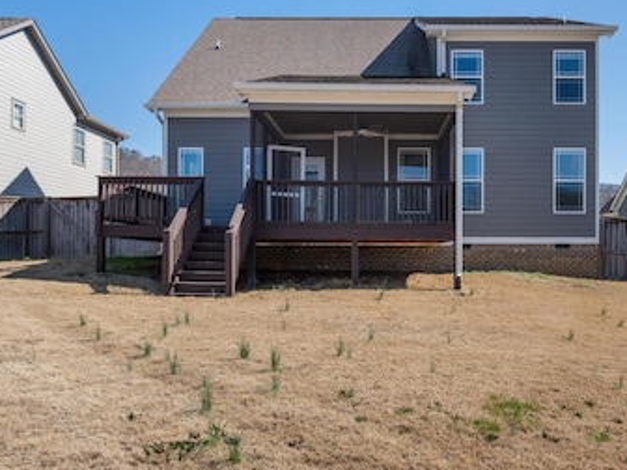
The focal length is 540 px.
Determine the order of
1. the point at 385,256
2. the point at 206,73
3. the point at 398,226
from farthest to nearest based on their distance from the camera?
the point at 206,73
the point at 385,256
the point at 398,226

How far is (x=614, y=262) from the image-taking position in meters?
13.5

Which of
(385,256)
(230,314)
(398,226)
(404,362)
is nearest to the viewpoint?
(404,362)

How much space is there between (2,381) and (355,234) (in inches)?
286

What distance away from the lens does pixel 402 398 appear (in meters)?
4.48

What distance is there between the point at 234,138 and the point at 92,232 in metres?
5.45

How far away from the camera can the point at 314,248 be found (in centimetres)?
1360

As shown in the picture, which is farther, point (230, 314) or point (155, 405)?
point (230, 314)

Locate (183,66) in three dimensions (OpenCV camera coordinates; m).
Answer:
(-3.72, -4.95, 16.77)

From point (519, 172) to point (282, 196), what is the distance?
21.1 feet

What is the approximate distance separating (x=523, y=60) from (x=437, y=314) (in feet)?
29.6

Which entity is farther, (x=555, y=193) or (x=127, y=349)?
(x=555, y=193)

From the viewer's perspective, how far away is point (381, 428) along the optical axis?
395cm

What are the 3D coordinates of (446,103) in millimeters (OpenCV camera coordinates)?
(2763, -2693, 11007)

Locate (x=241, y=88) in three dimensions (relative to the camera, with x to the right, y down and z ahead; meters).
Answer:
(-1.38, -2.91, 11.21)

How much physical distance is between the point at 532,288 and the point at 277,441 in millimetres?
8718

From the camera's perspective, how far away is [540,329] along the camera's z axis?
7.16 m

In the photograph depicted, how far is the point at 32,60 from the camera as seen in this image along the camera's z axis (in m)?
20.4

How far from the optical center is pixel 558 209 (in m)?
13.9

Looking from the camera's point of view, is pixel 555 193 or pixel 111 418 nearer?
pixel 111 418

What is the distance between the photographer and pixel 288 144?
15.3 m

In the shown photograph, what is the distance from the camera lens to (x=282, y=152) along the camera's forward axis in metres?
14.9

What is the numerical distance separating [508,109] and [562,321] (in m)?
8.02
